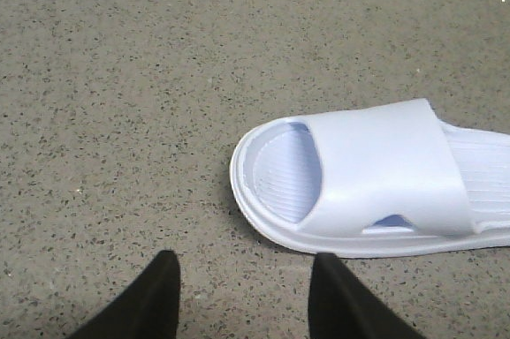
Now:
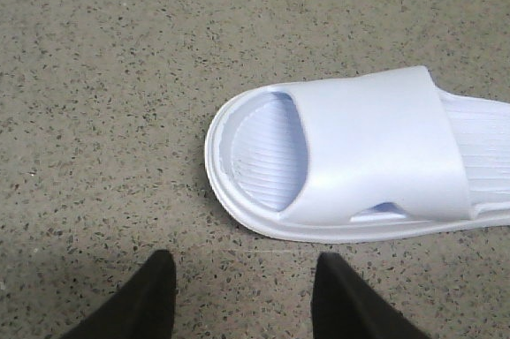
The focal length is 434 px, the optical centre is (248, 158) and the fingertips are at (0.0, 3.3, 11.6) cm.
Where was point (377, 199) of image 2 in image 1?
[386, 212]
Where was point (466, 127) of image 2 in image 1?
[468, 156]
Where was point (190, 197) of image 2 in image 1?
[216, 214]
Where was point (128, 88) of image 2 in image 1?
[163, 122]
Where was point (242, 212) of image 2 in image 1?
[263, 223]
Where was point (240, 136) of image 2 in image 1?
[261, 159]
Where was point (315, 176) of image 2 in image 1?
[329, 190]
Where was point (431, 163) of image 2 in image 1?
[434, 179]
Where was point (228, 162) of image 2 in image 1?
[251, 180]
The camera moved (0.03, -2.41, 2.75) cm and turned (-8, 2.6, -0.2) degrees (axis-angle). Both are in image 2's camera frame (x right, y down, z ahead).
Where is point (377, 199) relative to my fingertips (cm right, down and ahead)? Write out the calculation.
Match in image 1: (386, 212)
Lens distortion: small
With the camera's turn undone = (386, 212) rotated by (8, -2.6, 0.2) degrees = (364, 151)
Disparity in y = 151 - 199 = -48 px
Pixels from centre = 151 - 158 = -7 px
Depth = (focal length × move down - pixels from centre × move ahead) / disparity = (434 × (-2.41) - (-7) × 2.75) / (-48) = (-1045.94 - (-19.25)) / (-48) = -1026.69 / (-48) = 21.4 cm
Right of the camera = (x - centre x) × depth / focal length = (377 - 248) × 21.4 / 434 = 6.4 cm
Down from the camera = (y - centre y) × depth / focal length = (199 - 158) × 21.4 / 434 = 2.0 cm
From the fingertips = (right, down, depth) - fingertips = (6.4, 2.0, 21.4) - (0.0, 3.3, 11.6) = (6.4, -1.3, 9.8) cm
Would the fingertips close on that exact spot? no
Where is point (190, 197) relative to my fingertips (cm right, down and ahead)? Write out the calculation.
Match in image 1: (216, 214)
Lens distortion: small
With the camera's turn undone = (216, 214) rotated by (8, -2.6, 0.2) degrees = (196, 153)
Disparity in y = 153 - 197 = -44 px
Pixels from centre = 153 - 158 = -5 px
Depth = (focal length × move down - pixels from centre × move ahead) / disparity = (434 × (-2.41) - (-5) × 2.75) / (-44) = (-1045.94 - (-13.75)) / (-44) = -1032.19 / (-44) = 23.5 cm
Right of the camera = (x - centre x) × depth / focal length = (190 - 248) × 23.5 / 434 = -3.1 cm
Down from the camera = (y - centre y) × depth / focal length = (197 - 158) × 23.5 / 434 = 2.1 cm
From the fingertips = (right, down, depth) - fingertips = (-3.1, 2.1, 23.5) - (0.0, 3.3, 11.6) = (-3.1, -1.2, 11.9) cm
Would the fingertips close on that exact spot? no
